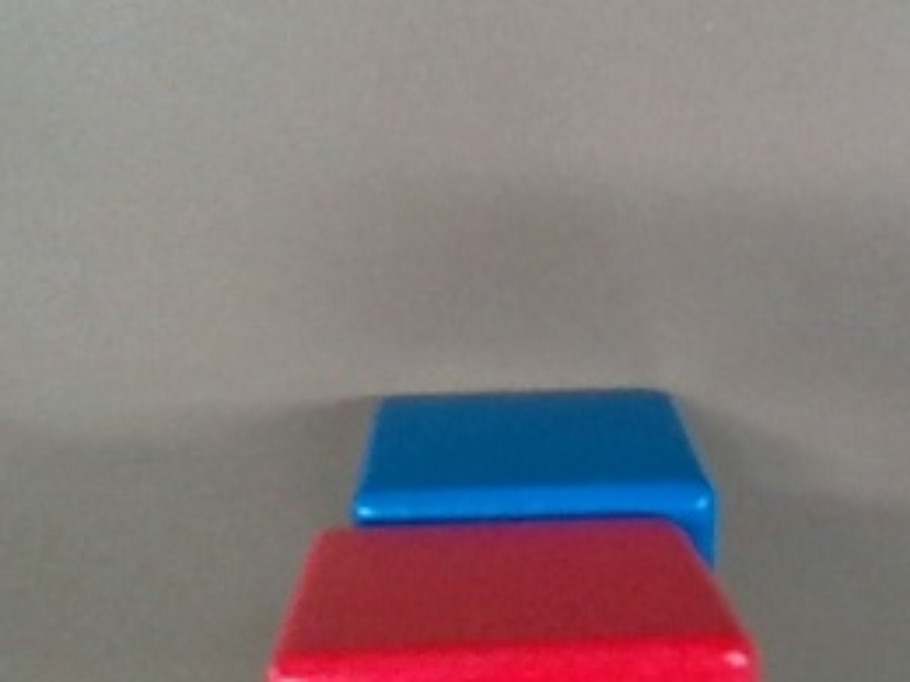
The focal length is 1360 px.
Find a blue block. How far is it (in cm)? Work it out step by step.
Location: (449, 452)
Edges: (368, 442), (709, 479)
Span in pixels = sqrt((709 - 368)**2 + (479 - 442)**2) = 343 px
Actual span ~ 5.2 cm
Distance from the camera = focal length * actual span / span in pixels = 1360 * 5.2 / 343 = 20.6 cm
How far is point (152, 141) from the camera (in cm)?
21.0
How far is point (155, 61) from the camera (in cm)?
20.8
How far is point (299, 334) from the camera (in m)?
0.219
